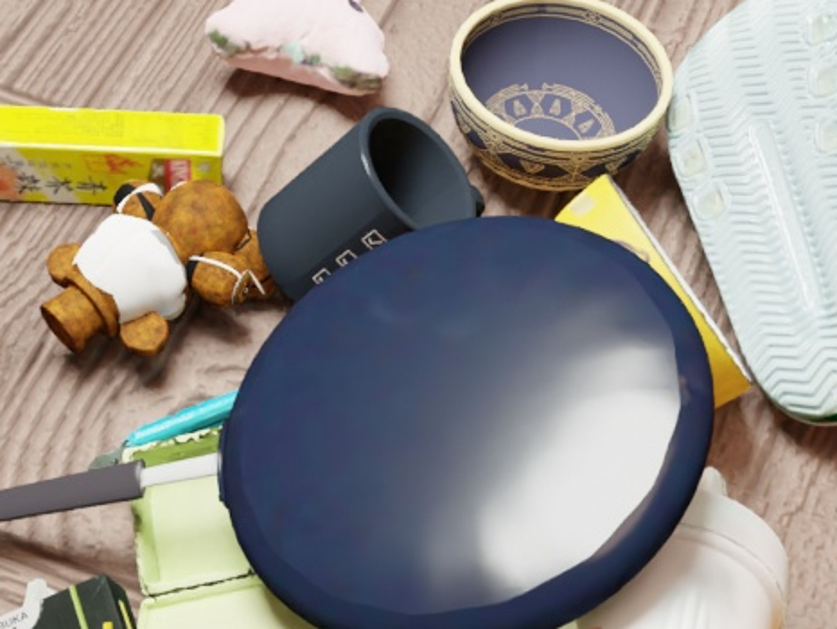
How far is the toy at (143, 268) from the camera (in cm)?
78.1
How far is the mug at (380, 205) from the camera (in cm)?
78.6
